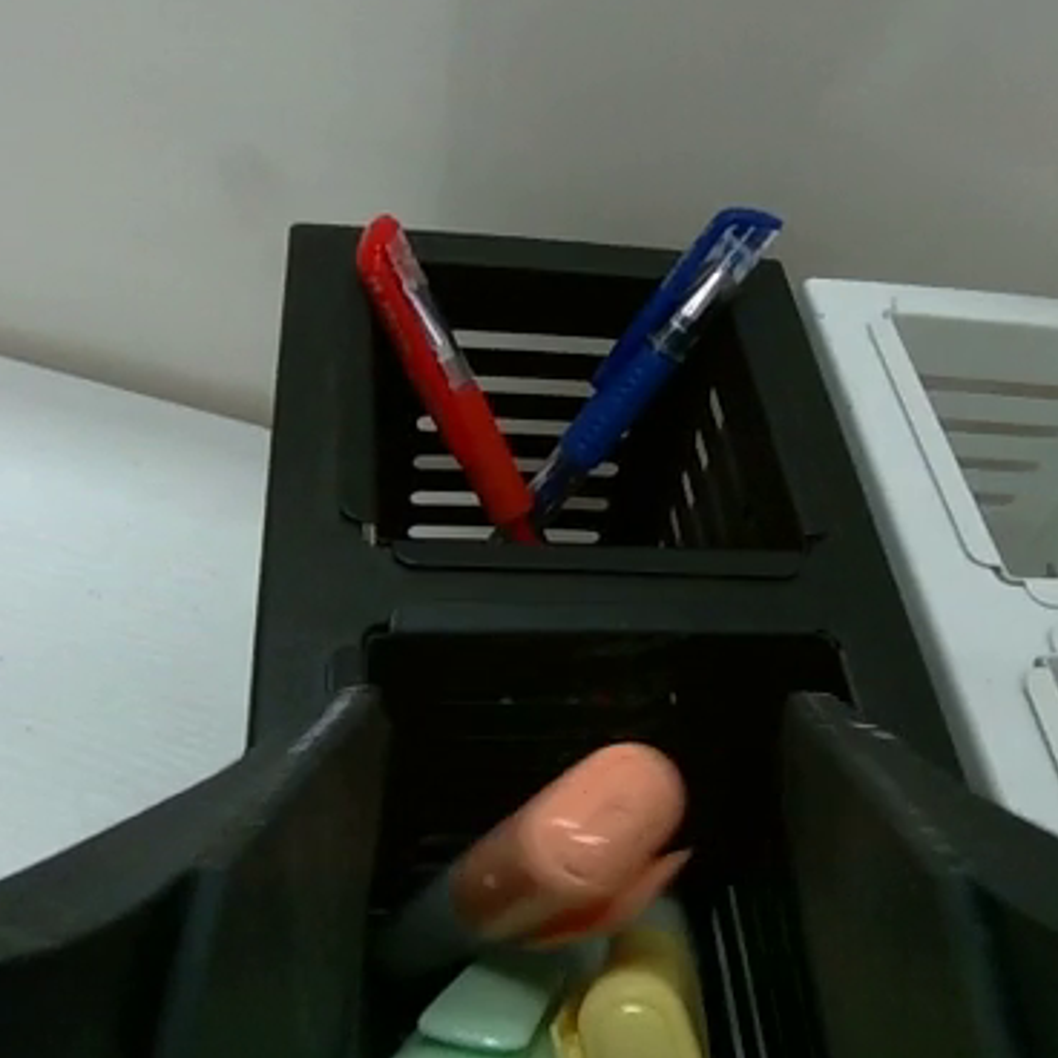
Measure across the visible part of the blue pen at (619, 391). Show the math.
Physical size ≈ 6.9 cm
Endpoints: (536, 499), (737, 240)
Size in pixels = √((737 - 536)² + (499 - 240)²) = 328 px
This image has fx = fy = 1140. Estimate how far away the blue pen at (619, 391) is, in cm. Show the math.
Depth = focal length × physical size / size in pixels = 1140 × 6.9 / 328 = 24.0 cm
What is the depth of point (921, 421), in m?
0.225
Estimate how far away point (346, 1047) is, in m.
0.131
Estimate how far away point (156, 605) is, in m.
0.317
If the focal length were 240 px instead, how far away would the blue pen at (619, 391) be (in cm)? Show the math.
Depth = focal length × physical size / size in pixels = 240 × 6.9 / 328 = 5.0 cm
